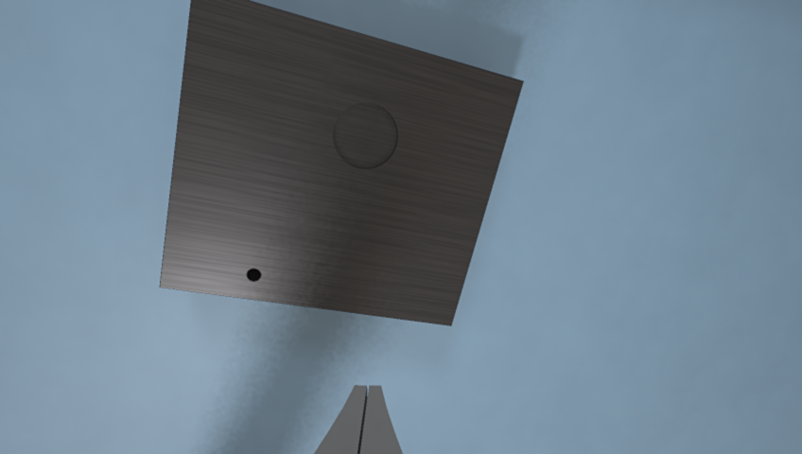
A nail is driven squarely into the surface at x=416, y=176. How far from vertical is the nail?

Approx. 0 degrees

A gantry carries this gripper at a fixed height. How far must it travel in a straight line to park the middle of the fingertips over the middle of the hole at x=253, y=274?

Approx. 0.06 m

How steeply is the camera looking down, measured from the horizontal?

Approx. 71 degrees

